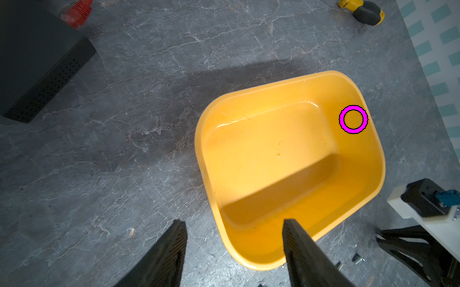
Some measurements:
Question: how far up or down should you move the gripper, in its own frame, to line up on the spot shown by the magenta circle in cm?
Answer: Around 0.3 cm up, I think.

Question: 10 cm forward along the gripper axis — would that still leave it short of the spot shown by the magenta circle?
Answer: Yes

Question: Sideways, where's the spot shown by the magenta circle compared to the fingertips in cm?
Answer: Should be 18.5 cm right.

